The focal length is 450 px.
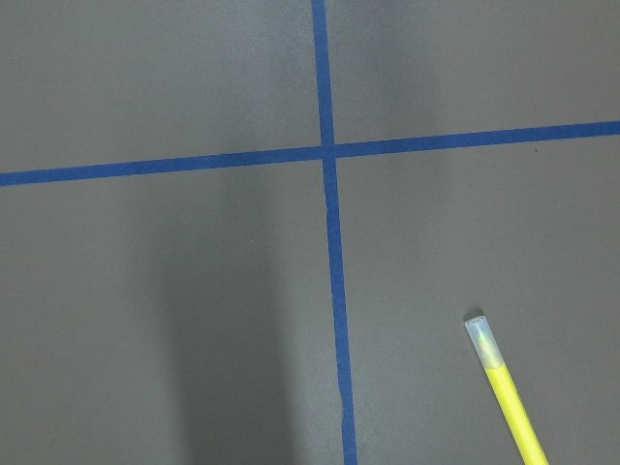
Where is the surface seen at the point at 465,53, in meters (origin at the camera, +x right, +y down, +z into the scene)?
(0.116, -0.132, 0.333)

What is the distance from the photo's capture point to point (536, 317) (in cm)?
33.5

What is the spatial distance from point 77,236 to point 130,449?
0.172 metres

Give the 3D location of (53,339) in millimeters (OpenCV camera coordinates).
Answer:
(-202, 86, 351)

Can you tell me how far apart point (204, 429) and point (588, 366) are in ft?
0.970

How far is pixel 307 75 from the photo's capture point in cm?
33.9

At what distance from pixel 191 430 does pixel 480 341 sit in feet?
0.757

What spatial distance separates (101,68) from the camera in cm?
34.6

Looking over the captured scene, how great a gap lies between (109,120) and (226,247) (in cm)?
13.4

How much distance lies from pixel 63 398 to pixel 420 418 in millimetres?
280

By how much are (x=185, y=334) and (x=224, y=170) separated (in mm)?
130

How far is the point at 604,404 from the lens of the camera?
0.334 m

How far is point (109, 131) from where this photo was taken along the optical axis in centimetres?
34.7

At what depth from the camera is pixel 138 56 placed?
345mm

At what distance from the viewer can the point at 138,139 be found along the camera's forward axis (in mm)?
346

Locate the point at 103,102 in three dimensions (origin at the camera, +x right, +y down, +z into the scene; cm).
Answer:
(-16.1, -10.0, 34.6)

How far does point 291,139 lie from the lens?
340 mm

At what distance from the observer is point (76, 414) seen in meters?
0.352
